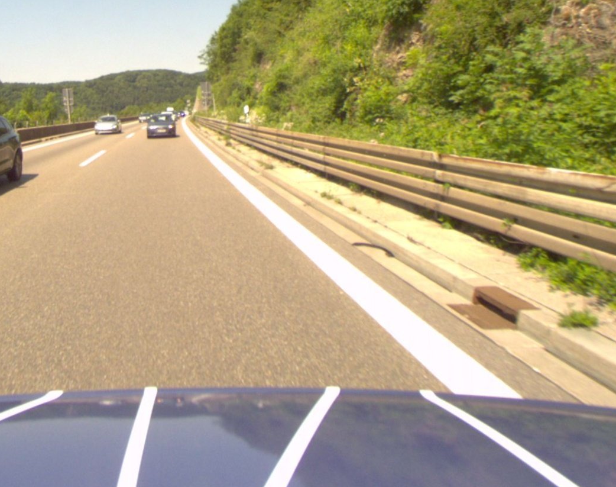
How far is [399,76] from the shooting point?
47.7 ft

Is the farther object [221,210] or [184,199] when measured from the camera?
[184,199]

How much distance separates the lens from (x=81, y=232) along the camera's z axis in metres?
7.09

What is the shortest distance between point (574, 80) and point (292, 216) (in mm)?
4245

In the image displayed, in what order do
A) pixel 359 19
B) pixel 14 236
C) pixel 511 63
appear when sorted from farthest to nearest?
1. pixel 359 19
2. pixel 511 63
3. pixel 14 236

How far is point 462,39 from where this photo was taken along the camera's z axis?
10.1 metres

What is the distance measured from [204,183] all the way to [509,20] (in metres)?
6.65

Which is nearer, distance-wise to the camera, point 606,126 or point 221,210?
point 606,126

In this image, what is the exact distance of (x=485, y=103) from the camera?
9.30 m

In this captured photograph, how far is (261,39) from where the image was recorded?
4317 centimetres

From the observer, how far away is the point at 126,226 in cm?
751

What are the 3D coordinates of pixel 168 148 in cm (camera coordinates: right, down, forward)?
(-591, -381, 2208)

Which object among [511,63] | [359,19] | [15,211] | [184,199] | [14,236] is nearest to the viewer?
[14,236]

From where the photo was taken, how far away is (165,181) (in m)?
12.1

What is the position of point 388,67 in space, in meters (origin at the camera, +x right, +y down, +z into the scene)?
(1.99, -4.57, 14.63)

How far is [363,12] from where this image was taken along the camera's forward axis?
52.8 ft

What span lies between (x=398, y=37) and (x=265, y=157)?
4.89 m

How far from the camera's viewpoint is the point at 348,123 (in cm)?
1441

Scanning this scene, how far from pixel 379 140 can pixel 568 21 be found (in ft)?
14.5

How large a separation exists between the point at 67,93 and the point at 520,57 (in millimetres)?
39980

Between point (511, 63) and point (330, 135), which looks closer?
point (511, 63)

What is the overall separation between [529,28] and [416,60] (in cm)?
349

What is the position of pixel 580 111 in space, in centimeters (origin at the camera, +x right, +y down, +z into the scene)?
(330, -176, 794)
